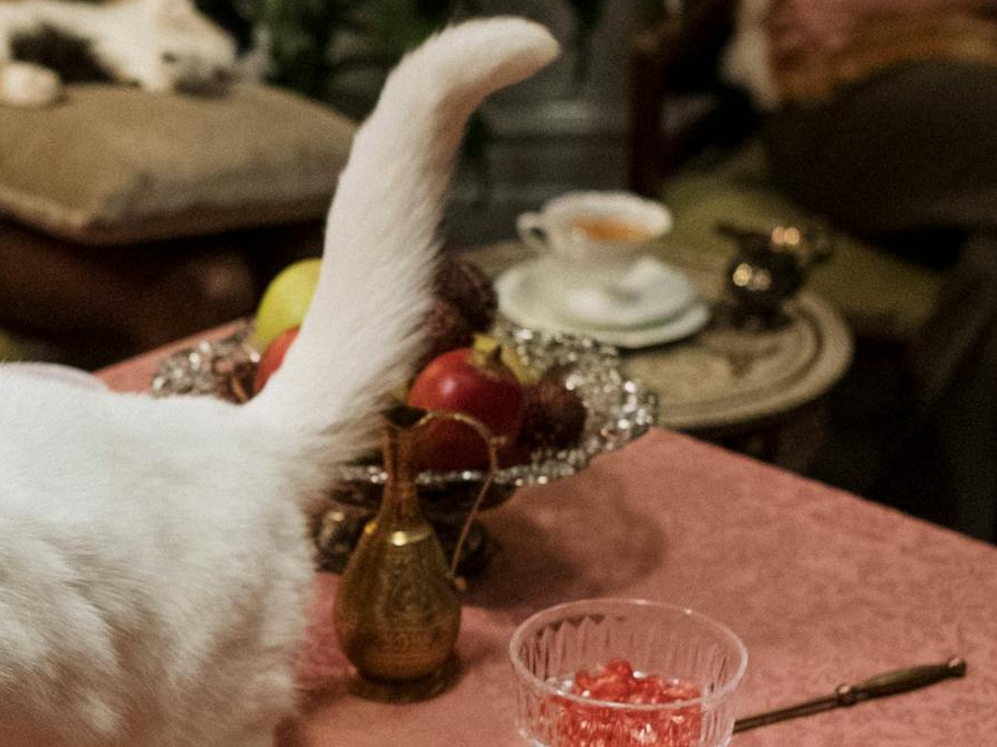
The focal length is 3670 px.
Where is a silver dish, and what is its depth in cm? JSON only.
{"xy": [453, 491], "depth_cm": 169.1}
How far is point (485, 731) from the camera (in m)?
1.637
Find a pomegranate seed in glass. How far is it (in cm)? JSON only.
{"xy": [623, 738], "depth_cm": 151.0}
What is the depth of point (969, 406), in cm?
250.7
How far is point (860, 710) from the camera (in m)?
1.641
